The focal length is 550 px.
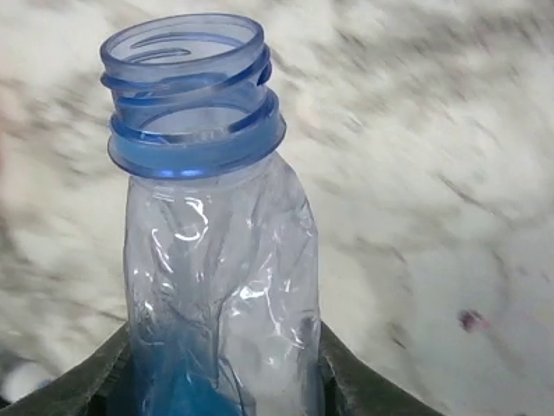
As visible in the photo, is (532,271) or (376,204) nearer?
(532,271)

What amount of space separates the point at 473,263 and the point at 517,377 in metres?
0.05

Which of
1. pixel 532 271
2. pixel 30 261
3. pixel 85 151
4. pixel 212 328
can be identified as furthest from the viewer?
pixel 30 261

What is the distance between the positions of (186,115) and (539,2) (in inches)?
7.44

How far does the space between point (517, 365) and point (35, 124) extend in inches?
14.08

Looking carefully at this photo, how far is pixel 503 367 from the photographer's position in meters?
0.23

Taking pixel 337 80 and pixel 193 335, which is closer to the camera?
pixel 193 335

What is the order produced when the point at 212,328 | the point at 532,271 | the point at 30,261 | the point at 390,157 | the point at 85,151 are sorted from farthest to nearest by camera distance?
1. the point at 30,261
2. the point at 85,151
3. the point at 390,157
4. the point at 532,271
5. the point at 212,328

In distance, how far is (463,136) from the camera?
239 millimetres

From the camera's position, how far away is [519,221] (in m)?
0.23

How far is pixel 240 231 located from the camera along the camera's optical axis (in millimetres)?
96

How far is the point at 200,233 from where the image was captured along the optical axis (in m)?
0.10

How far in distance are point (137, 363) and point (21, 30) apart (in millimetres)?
384

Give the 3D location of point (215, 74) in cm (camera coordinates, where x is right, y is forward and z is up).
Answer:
(-1.0, 9.2, 2.2)

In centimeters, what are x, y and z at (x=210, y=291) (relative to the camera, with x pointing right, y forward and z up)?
(-1.2, 9.5, -1.5)

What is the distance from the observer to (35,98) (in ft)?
1.34

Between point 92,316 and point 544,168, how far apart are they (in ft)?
0.96

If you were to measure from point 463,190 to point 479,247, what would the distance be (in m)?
0.03

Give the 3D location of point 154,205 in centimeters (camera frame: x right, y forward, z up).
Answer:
(-2.2, 9.7, 0.0)

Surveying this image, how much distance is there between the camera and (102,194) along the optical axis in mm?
365

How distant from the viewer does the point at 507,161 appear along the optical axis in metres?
0.23

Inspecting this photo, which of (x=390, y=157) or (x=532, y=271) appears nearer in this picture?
(x=532, y=271)

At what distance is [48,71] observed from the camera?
0.40 metres
